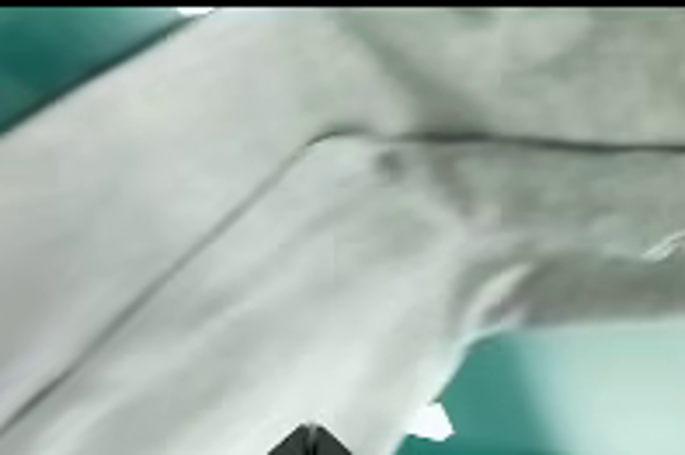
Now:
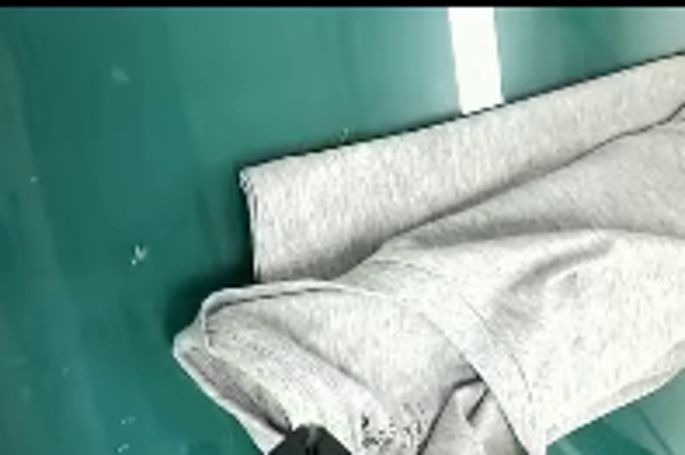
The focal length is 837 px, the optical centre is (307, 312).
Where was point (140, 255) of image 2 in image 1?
out of view
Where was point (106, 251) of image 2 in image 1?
out of view
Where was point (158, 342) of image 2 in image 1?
out of view
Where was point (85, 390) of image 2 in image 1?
out of view
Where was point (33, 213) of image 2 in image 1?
out of view
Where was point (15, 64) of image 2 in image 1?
out of view
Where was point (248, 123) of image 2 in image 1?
out of view
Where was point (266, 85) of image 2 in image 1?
out of view
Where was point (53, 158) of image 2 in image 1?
out of view
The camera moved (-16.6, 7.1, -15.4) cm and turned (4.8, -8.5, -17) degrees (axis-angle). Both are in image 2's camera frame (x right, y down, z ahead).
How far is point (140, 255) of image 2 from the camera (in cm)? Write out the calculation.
Same point in image 1: out of view, so can't triangulate
Depth by eye ≈ 31.5 cm
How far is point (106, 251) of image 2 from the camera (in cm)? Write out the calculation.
Same point in image 1: out of view, so can't triangulate
Depth by eye ≈ 30.9 cm
